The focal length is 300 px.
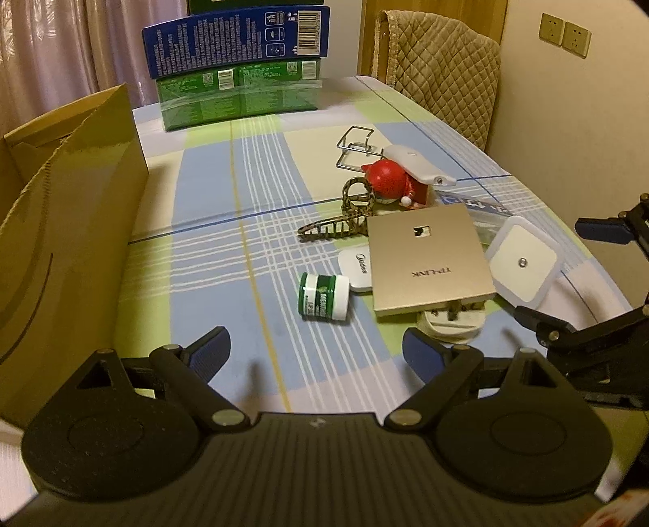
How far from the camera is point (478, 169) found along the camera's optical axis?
14.85 inches

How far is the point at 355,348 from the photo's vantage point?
201mm

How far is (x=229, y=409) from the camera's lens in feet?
0.208

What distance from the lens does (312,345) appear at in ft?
0.664

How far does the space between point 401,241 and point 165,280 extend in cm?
19.6

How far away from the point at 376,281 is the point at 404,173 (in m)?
0.133

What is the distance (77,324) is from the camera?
14.5 cm

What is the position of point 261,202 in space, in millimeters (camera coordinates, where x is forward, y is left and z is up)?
(306, 58, 57)

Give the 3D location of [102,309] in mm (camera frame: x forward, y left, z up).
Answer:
(185, 163, -39)

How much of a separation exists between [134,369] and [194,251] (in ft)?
0.615

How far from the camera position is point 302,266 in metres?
0.251

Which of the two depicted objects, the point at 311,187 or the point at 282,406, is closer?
the point at 282,406

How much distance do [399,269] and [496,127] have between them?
927mm

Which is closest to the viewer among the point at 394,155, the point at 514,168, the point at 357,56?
the point at 394,155

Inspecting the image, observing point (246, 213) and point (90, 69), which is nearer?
point (246, 213)

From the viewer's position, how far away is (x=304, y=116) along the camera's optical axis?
46.2 centimetres

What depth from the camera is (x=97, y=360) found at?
0.242 feet

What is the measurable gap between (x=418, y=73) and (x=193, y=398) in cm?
78.6

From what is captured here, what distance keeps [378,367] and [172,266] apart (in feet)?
0.619

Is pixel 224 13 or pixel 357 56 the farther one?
pixel 357 56

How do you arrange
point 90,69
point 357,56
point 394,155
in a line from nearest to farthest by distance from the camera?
point 394,155
point 357,56
point 90,69

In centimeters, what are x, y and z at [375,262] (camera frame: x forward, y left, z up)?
(22.1, -4.2, -0.3)

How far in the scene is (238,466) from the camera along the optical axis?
0.045 m
